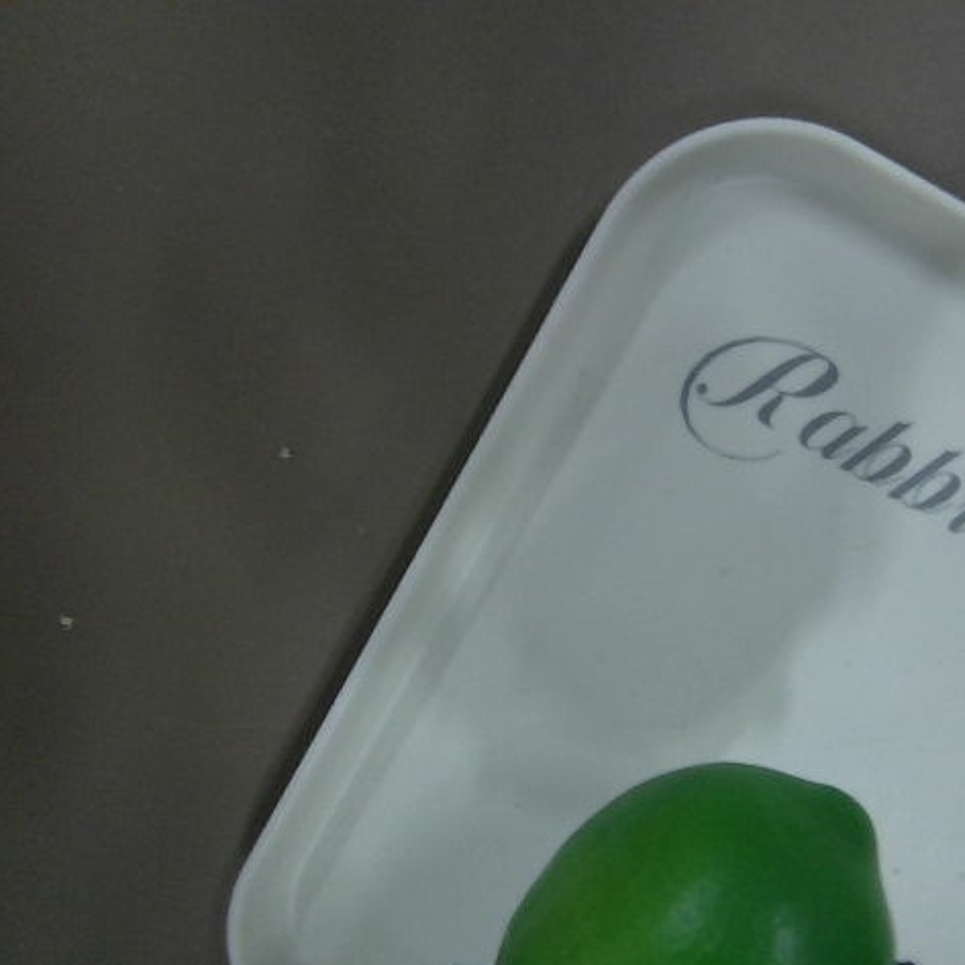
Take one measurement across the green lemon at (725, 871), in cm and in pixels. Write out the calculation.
Real size ≈ 5.0 cm
Endpoints: (545, 871), (878, 871)
Apparent size = 878 - 545 = 333 px
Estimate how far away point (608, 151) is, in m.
0.19
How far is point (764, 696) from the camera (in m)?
0.20
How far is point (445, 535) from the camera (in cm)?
19.8
